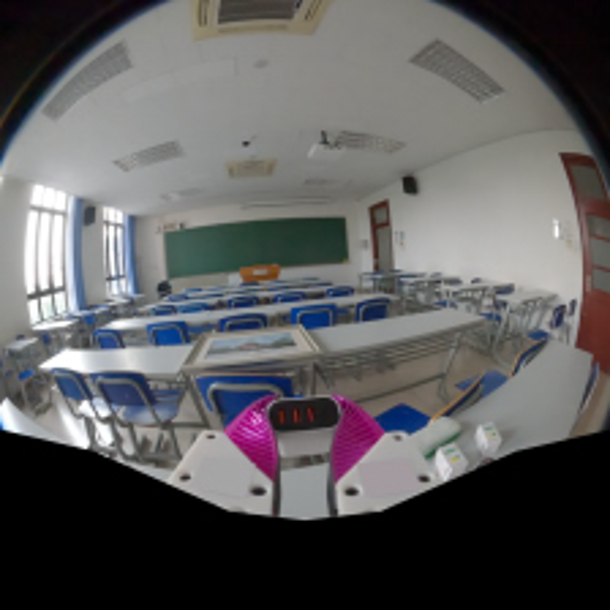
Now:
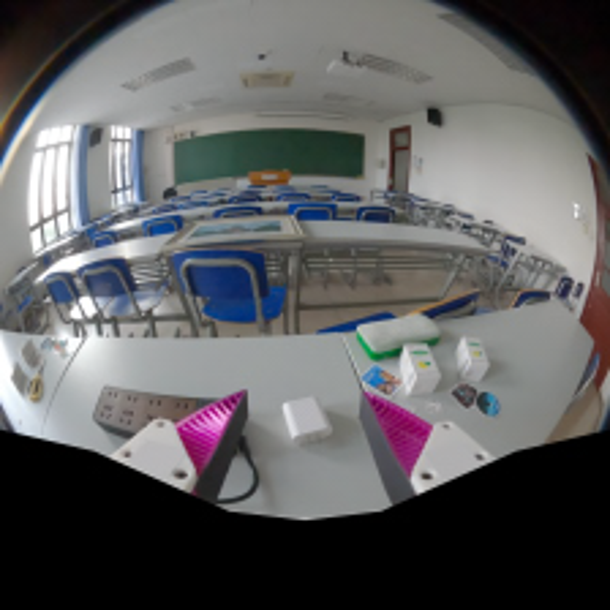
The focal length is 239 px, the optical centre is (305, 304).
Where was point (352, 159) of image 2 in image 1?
[336, 243]
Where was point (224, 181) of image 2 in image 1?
[216, 276]
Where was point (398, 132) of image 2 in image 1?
[377, 208]
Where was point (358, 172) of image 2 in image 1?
[343, 257]
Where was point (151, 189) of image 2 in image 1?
[144, 281]
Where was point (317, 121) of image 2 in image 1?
[299, 209]
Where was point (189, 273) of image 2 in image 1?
[215, 396]
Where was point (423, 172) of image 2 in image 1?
[406, 246]
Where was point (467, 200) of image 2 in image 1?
[452, 264]
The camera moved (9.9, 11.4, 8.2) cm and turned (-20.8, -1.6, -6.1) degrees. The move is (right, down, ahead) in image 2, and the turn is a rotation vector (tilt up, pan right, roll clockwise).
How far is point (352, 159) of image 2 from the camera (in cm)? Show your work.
In image 1: (336, 243)
Lens distortion: too large to triangulate
Depth by eye ~ 603.8 cm
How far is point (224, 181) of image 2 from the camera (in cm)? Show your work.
In image 1: (216, 276)
Lens distortion: too large to triangulate
Depth by eye ~ 579.5 cm
